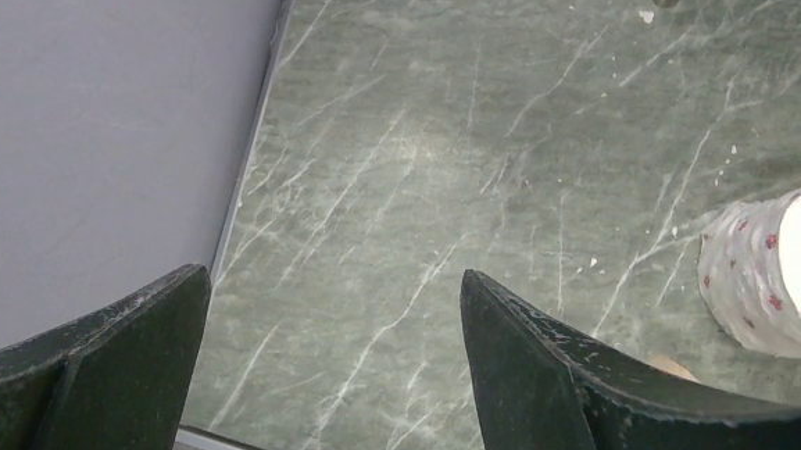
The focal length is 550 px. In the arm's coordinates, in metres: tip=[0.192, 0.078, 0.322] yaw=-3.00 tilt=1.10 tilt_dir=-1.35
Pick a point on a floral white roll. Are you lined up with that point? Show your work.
Floral white roll: pixel (750, 256)
Going straight down, the gripper lands at: (423, 318)
Error right in the picture ~ 0.213 m
Error up in the picture ~ 0.034 m
Picture right, in the arm's axes = (cos(yaw), sin(yaw)) = (cos(-3.00), sin(-3.00)) = (-0.990, -0.141)
Picture up, in the arm's axes = (-sin(yaw), cos(yaw)) = (0.141, -0.990)
Move = error right * picture right + error up * picture up = 0.213 * (-0.990, -0.141) + 0.034 * (0.141, -0.990) = (-0.206, -0.064) m
Target = tip + move = (0.192, 0.078) + (-0.206, -0.064) = (-0.014, 0.014) m
Distance to move = sqrt((-0.206)**2 + (-0.064)**2) = 0.216 m
Lined up (within 0.02 m)? 0.216 >= 0.02, so no
